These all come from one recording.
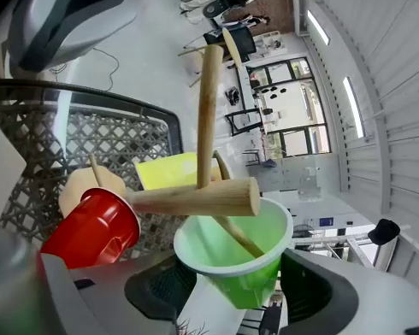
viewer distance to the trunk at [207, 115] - 6 cm
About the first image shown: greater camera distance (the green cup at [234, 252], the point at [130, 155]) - the point at [130, 155]
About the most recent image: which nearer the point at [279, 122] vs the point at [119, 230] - the point at [119, 230]
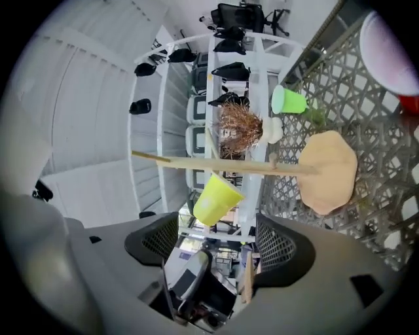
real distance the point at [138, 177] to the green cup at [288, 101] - 136 cm
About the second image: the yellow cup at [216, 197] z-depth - 14 cm
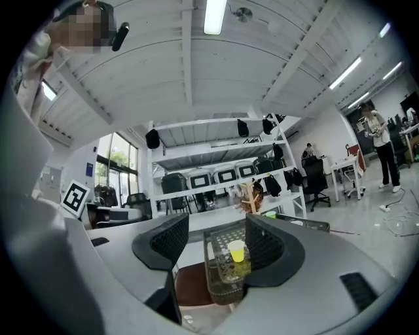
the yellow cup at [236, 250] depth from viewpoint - 33 cm
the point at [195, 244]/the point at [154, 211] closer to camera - the point at [154, 211]
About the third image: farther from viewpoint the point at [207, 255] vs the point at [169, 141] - the point at [169, 141]
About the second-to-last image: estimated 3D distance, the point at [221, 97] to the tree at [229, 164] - 61 cm
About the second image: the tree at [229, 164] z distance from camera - 16 cm
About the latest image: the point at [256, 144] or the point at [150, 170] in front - the point at [150, 170]
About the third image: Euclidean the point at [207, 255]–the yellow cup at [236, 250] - 21 cm
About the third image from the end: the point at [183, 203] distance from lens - 8 cm
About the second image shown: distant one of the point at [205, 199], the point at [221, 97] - the point at [221, 97]
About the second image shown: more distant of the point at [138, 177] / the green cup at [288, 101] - the point at [138, 177]
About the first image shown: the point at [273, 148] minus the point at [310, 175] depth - 89 cm
